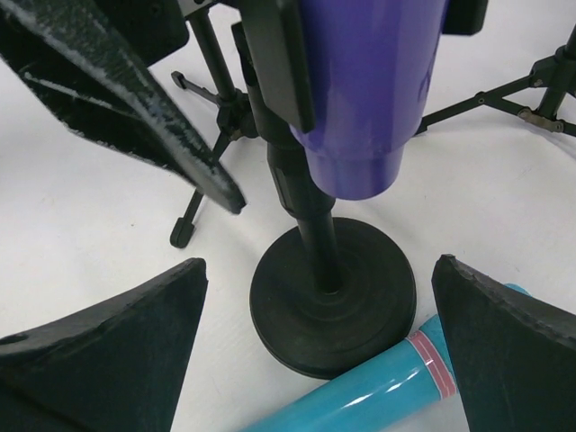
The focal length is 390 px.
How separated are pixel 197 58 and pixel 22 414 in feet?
1.463

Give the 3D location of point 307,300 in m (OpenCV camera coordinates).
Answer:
(0.013, 0.054, 0.249)

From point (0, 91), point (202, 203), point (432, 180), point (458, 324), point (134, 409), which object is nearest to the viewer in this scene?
point (134, 409)

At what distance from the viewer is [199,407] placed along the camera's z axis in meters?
0.239

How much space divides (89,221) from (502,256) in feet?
1.063

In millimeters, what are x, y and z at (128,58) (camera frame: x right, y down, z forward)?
(-41, -40, 104)

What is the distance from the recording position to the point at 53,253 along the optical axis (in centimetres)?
32.7

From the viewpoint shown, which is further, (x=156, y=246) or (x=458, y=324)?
(x=156, y=246)

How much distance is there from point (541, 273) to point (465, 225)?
0.189ft

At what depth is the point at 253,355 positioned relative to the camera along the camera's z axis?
0.249 meters

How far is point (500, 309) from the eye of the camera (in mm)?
91

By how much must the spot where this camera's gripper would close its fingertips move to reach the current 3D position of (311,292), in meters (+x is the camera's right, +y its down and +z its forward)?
(0.003, 0.031, 0.102)

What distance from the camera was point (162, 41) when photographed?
15.8 centimetres

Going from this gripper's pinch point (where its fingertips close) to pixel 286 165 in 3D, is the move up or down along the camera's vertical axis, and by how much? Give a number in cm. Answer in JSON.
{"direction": "up", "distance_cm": 3.8}

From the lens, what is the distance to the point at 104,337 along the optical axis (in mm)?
83

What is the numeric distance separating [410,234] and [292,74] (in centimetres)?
22.4

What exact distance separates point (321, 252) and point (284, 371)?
0.088 m

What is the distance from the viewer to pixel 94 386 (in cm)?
8.0

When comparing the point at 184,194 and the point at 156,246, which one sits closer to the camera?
the point at 156,246

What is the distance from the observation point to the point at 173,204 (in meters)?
0.333

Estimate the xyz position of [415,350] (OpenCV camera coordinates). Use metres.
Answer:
(0.067, 0.071, 0.199)

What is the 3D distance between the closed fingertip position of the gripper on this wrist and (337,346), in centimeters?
10.2

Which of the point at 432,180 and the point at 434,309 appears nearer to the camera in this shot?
the point at 434,309

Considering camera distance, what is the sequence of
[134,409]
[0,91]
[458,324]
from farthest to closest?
[0,91], [458,324], [134,409]

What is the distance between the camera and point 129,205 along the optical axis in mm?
342

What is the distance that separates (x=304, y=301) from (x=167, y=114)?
0.169 metres

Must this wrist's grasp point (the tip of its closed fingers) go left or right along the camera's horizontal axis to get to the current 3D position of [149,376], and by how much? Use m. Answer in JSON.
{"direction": "left", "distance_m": 0.048}
